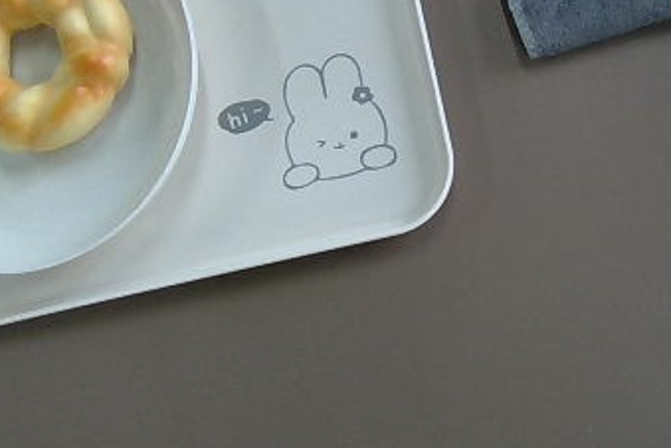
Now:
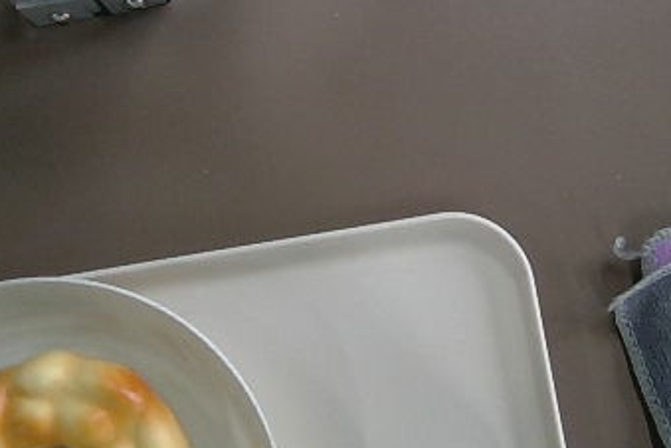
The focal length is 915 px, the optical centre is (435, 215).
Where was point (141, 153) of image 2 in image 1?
out of view
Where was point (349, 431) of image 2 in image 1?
[253, 3]
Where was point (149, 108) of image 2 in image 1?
out of view
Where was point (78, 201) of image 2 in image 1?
out of view
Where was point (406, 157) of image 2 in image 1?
out of view
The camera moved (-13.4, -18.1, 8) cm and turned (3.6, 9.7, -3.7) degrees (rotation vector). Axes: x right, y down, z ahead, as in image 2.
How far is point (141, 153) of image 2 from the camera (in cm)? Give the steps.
In image 1: out of view, so can't triangulate
Depth by eye ≈ 40.5 cm
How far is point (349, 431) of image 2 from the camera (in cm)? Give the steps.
In image 1: (253, 3)
Lens distortion: small
Without the rotation = (253, 3) rotated by (-3.6, -9.7, 3.7) degrees = (101, 37)
Disparity in y = 37 - 431 = -394 px
Pixels from centre = 37 - 215 = -178 px
Depth = (focal length * move down - pixels from centre * move ahead) / disparity = (915 * (-18.1) - (-178) * 8) / (-394) = (-16561.5 - (-1424)) / (-394) = -15137.5 / (-394) = 38.4 cm
